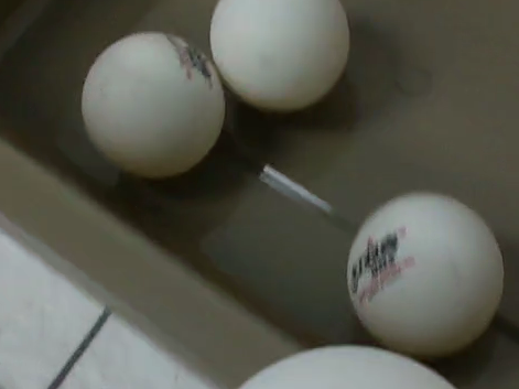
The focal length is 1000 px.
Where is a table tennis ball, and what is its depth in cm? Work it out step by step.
Location: (277, 20)
Endpoints: (219, 68), (341, 7)
Span in the image = √((341 - 219)² + (68 - 7)²) = 136 px
Actual span ≈ 3.9 cm
Depth = focal length · actual span / span in the image = 1000 · 3.9 / 136 = 28.7 cm
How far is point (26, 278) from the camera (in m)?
0.293
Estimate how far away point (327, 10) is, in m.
0.281
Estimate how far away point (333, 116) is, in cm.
30.6
